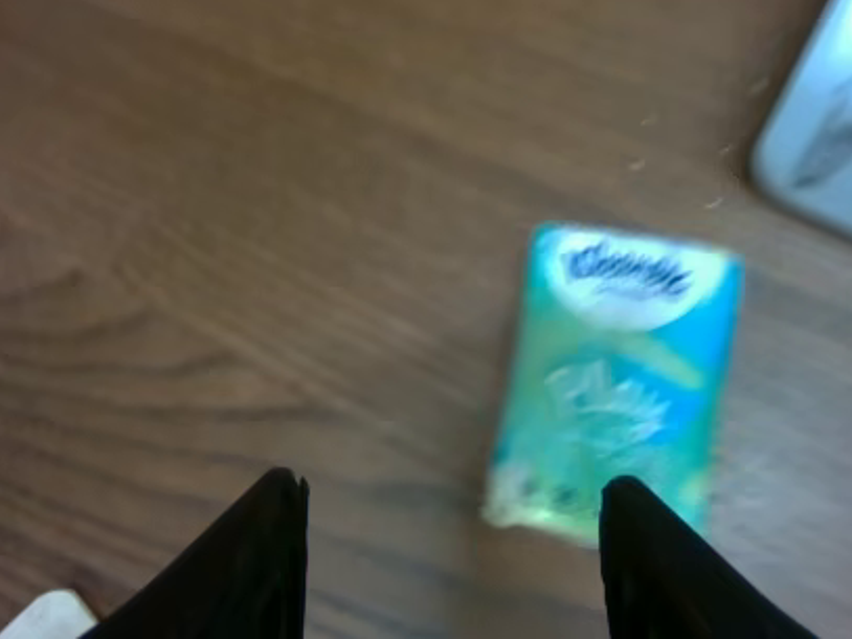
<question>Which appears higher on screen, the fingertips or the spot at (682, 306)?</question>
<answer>the spot at (682, 306)</answer>
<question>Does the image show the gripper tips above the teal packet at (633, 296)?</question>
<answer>no</answer>
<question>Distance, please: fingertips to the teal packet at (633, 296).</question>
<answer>about 92 millimeters</answer>
